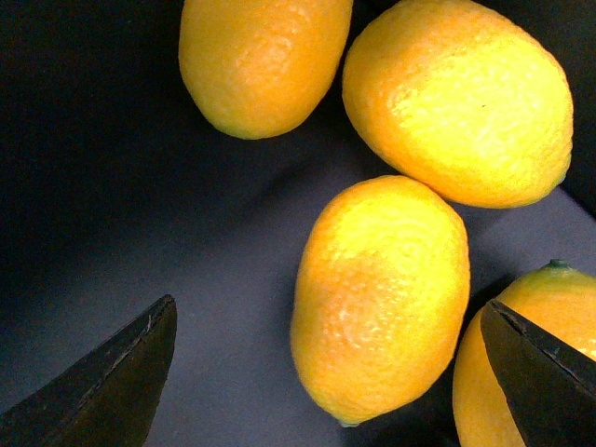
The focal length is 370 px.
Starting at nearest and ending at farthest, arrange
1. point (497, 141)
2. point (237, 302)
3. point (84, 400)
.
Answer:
point (84, 400)
point (497, 141)
point (237, 302)

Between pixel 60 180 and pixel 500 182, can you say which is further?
pixel 60 180

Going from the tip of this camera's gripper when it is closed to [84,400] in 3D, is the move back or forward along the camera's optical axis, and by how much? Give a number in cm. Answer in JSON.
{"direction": "back", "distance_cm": 3.7}

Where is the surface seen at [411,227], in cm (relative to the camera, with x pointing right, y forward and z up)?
(3.2, 10.6, 0.0)

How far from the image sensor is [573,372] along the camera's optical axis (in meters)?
0.072

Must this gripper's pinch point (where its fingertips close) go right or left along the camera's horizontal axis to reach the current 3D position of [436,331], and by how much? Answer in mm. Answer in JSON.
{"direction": "right", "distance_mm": 31}

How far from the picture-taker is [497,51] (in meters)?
0.101

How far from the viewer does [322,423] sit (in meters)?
0.150

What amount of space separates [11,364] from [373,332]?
6.26 inches

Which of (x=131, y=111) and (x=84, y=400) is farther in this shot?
(x=131, y=111)

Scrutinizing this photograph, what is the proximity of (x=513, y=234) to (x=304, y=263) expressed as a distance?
93mm

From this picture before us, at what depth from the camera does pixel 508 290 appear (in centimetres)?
12.2

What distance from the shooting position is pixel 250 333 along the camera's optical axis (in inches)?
6.14

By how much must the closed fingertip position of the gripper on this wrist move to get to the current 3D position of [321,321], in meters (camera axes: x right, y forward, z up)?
(-0.001, 0.007, -0.005)

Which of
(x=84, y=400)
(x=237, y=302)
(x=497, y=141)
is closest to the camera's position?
(x=84, y=400)

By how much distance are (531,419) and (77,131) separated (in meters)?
0.192

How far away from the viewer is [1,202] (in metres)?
0.164

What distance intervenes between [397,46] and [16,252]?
0.175 meters

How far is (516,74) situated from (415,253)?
0.184ft

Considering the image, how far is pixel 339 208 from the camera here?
4.56 inches

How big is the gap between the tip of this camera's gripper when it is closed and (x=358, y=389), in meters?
0.025

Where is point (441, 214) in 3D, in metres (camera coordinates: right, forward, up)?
(0.043, 0.111, 0.004)

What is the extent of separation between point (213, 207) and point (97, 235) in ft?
0.175

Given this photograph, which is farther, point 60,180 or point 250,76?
point 60,180

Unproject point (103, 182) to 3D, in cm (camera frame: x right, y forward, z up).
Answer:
(-8.6, 16.4, 2.0)

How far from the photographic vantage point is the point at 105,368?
7.1 centimetres

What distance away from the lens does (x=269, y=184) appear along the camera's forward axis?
0.525 ft
